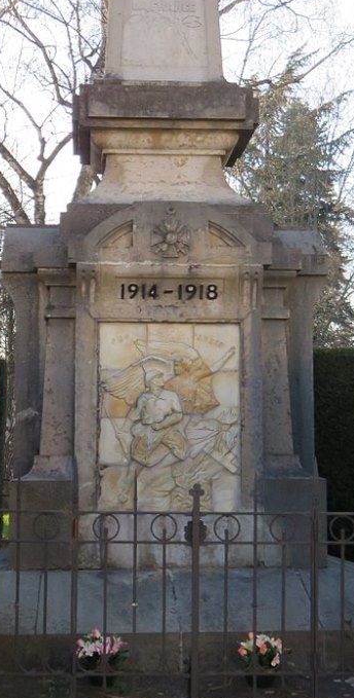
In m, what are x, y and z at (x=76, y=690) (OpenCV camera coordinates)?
(-0.56, 1.89, 5.51)

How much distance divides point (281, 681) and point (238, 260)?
305 cm

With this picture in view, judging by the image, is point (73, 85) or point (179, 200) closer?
point (179, 200)

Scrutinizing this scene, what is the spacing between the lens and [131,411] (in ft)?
23.5

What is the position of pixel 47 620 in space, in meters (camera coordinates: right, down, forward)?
(-0.78, 1.64, 5.99)

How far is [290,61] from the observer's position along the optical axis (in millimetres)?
22434

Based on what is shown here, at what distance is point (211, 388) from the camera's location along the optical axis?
7.25 metres

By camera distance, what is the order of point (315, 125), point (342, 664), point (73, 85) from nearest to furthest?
point (342, 664) → point (73, 85) → point (315, 125)

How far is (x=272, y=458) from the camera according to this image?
24.3 ft

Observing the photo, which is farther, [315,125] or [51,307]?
[315,125]

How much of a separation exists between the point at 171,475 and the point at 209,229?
183 cm

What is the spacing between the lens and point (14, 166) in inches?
792

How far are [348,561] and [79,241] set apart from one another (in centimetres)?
350

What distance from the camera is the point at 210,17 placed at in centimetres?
801

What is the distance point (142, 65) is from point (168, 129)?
620 mm

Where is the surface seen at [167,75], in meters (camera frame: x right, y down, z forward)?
(-0.08, -2.21, 7.89)

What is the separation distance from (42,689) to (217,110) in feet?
14.5

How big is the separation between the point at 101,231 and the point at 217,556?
8.20 ft

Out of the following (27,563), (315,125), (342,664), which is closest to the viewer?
(342,664)

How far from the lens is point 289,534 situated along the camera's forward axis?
7227 millimetres

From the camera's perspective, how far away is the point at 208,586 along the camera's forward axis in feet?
21.5

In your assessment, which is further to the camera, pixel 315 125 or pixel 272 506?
pixel 315 125

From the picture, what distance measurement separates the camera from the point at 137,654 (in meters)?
5.77
